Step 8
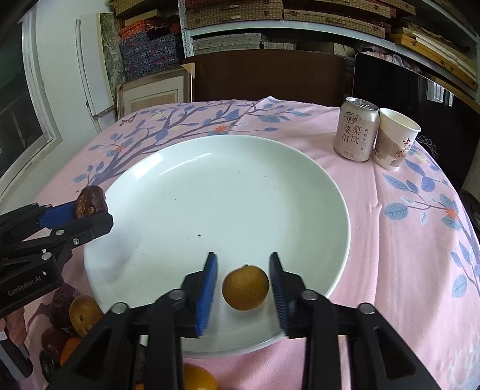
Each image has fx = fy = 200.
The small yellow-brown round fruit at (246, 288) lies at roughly 0.111 m from the camera.
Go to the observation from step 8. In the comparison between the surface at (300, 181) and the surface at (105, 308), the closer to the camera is the surface at (105, 308).
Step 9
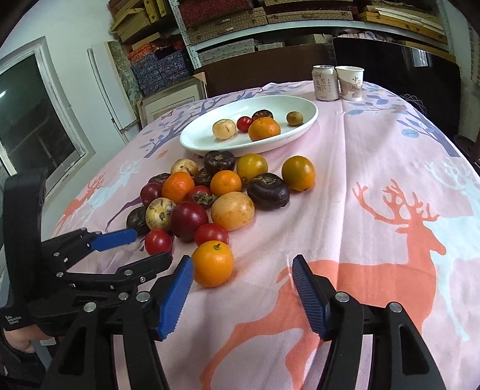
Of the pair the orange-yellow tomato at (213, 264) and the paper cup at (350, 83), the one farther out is the paper cup.
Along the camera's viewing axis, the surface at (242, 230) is 0.190 m out.
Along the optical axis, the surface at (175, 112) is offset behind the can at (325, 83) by 0.311 m.
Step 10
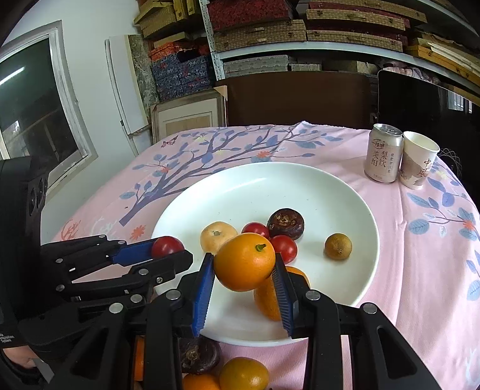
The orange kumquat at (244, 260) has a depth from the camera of 0.099 m.
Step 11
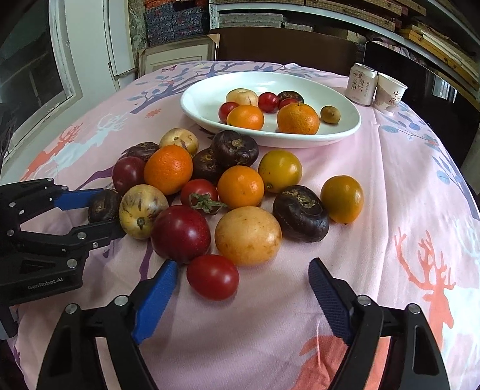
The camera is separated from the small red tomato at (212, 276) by 0.101 m.
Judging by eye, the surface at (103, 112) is 0.332 m from the camera.
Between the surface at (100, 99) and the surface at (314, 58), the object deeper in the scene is the surface at (100, 99).
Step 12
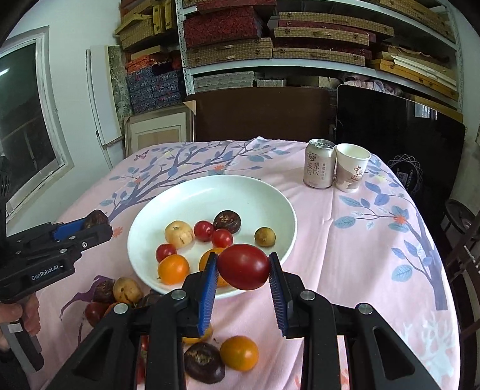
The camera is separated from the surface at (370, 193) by 0.335 m.
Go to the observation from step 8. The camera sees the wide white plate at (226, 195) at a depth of 0.216 m.
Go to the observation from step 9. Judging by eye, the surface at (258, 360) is 0.093 m from the camera.
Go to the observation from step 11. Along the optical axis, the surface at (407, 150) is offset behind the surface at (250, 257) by 0.102 m.
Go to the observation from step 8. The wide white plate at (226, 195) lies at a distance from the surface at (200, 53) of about 1.131 m.
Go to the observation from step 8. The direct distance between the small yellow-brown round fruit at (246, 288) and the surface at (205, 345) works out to 0.046 m.
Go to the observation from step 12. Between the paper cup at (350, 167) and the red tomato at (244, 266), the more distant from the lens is the paper cup.
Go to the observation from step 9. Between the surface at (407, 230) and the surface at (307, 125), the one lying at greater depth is the surface at (307, 125).
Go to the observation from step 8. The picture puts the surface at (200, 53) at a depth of 0.928 m.
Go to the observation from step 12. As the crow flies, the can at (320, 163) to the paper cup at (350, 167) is 0.061 m.
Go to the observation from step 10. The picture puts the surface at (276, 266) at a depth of 0.101 m.
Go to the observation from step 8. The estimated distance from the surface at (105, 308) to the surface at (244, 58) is 1.114 m.
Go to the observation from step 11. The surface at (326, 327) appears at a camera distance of 0.091 m.
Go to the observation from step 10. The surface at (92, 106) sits 0.931 m from the camera.
